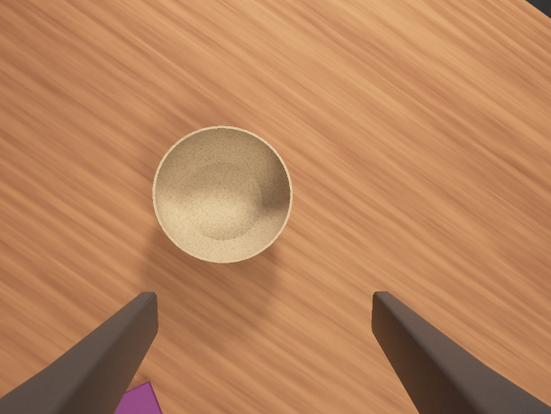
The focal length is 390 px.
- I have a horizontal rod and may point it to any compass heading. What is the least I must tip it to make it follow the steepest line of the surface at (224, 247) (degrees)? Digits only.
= 44
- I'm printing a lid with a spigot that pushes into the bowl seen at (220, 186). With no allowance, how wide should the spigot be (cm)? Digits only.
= 8.4
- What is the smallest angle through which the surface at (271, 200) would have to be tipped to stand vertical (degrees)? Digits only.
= 45
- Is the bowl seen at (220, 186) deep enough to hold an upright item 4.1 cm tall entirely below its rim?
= No
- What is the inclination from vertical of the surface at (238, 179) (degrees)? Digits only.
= 90
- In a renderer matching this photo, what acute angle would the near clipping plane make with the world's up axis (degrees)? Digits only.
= 77
